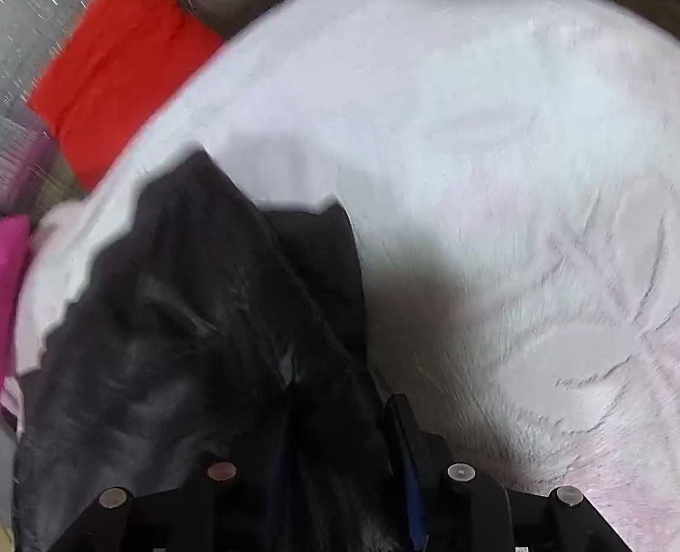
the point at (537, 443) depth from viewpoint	107 mm
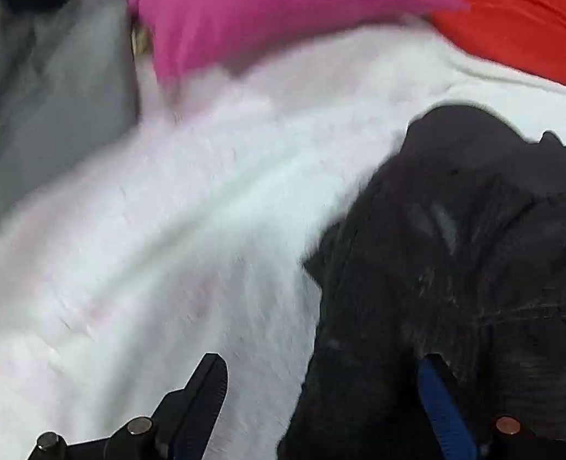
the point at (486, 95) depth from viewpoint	370 mm
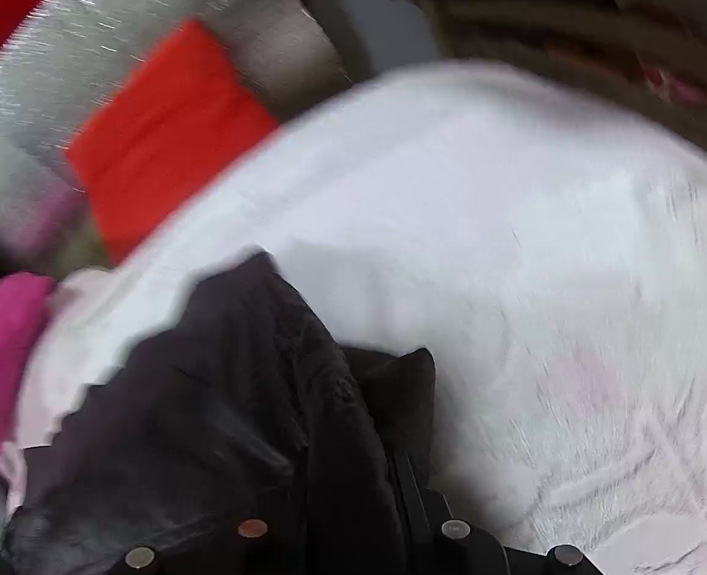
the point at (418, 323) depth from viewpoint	193 mm
